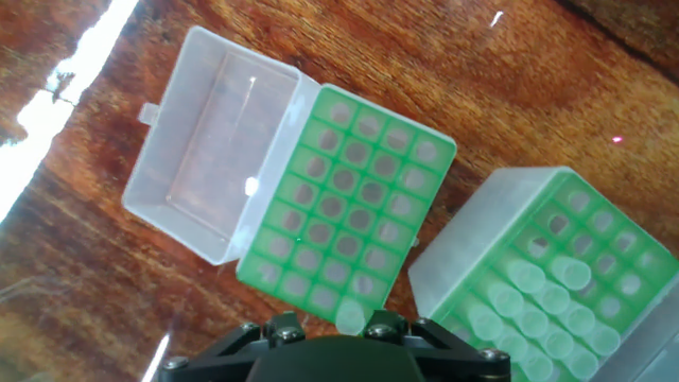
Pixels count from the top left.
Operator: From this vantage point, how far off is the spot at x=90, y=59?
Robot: Approximately 39.9 centimetres.
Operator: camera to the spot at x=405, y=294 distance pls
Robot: Approximately 40.6 centimetres.
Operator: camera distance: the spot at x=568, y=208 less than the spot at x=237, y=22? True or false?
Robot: True.
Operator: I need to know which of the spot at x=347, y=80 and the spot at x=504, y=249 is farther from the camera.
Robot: The spot at x=347, y=80.
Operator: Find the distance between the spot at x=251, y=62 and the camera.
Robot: Approximately 39.5 centimetres.
